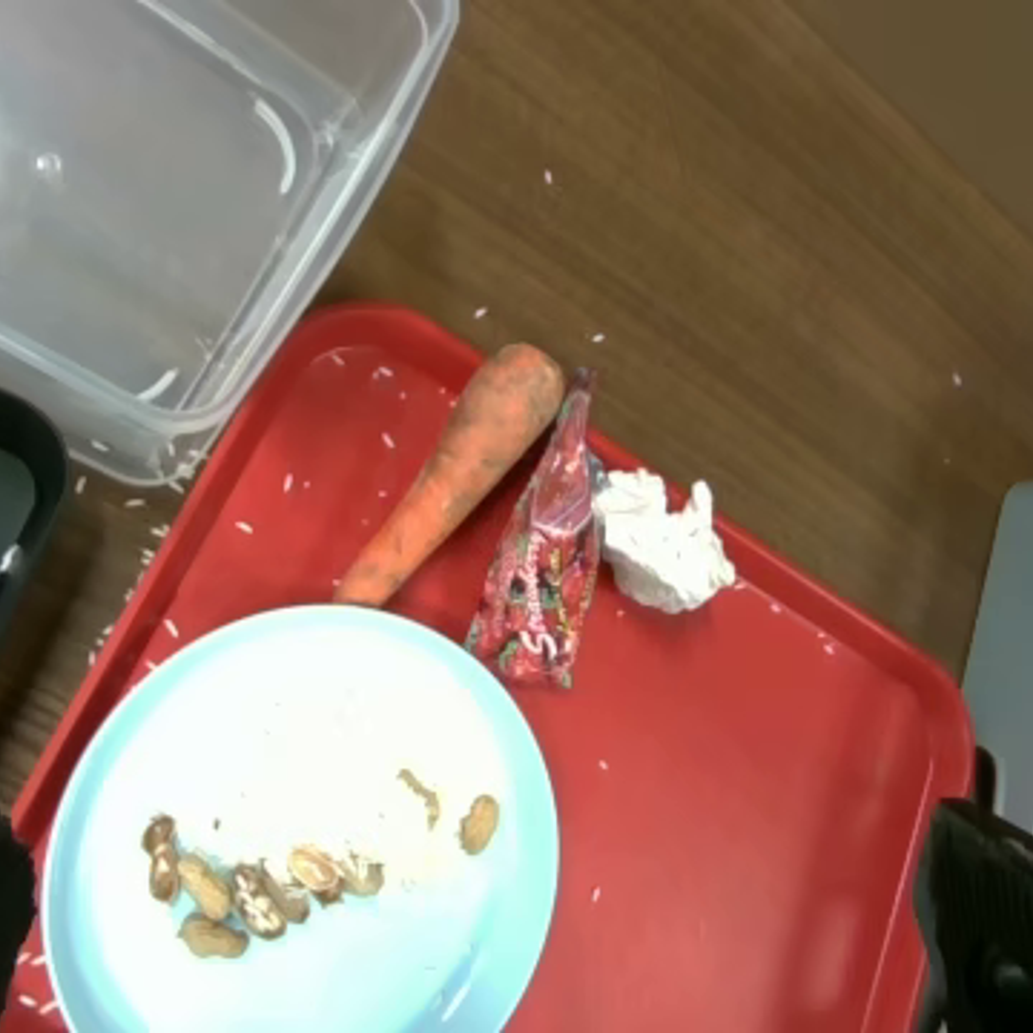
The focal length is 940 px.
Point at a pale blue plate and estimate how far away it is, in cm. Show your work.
Position in the image: (408, 959)
Opposite edges: (59, 816), (555, 821)
Size in pixels = sqrt((555 - 59)**2 + (821 - 816)**2) = 496 px
Physical size ~ 18.2 cm
Depth = focal length * physical size / size in pixels = 940 * 18.2 / 496 = 34.5 cm
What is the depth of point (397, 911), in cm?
35.0
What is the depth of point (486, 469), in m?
0.36
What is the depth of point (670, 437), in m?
0.45
